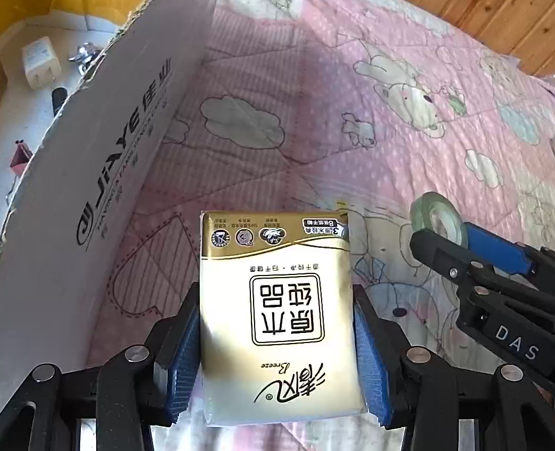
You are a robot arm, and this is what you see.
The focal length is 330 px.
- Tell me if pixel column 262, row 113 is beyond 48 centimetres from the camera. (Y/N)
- N
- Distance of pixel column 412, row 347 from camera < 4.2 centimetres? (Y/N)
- N
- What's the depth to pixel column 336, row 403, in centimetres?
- Maybe 9.3 centimetres.
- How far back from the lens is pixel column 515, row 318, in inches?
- Estimated at 3.8 inches.
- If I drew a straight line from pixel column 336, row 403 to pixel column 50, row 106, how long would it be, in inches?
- roughly 10.6 inches
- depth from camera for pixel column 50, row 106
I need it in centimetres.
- Close to 20.0 centimetres.
